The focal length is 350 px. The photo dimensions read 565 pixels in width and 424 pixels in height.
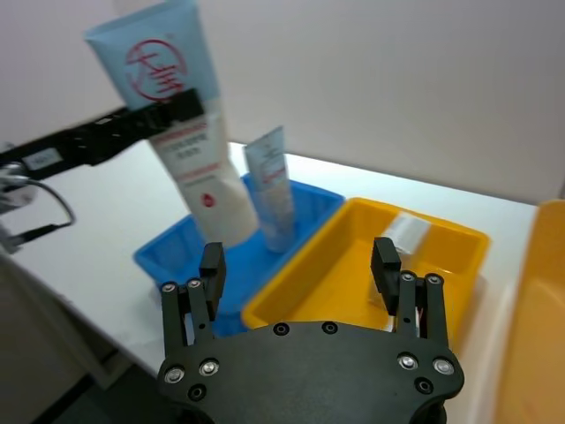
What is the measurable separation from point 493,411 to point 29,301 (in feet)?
3.193

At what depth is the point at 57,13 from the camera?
0.774m

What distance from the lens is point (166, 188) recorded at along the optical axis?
2.351ft

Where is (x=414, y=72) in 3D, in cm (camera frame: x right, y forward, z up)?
(19.3, 51.1, 20.5)

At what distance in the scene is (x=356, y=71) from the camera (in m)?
0.559

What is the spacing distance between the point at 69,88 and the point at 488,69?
0.896 meters

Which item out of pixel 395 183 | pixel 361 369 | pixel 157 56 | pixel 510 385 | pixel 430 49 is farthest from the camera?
pixel 395 183

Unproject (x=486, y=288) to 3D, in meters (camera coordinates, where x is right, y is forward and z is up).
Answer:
(0.244, 0.414, -0.093)

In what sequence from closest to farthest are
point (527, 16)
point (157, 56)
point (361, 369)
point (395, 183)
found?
1. point (361, 369)
2. point (157, 56)
3. point (527, 16)
4. point (395, 183)

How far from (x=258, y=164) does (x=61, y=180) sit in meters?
0.618

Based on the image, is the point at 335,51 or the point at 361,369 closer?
the point at 361,369

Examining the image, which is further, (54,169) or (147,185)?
(147,185)

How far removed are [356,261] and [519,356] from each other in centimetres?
20.5

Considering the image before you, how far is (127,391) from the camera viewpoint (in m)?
1.040

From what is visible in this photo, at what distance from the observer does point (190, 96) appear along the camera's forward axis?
8.74 inches

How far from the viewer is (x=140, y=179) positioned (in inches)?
29.39

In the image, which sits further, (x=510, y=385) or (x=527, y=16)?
(x=527, y=16)

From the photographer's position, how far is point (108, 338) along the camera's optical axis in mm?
441

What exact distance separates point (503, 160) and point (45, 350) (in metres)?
1.142

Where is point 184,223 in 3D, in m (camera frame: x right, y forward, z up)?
(-0.138, 0.480, -0.018)

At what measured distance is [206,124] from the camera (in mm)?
240

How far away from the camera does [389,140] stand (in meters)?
0.600
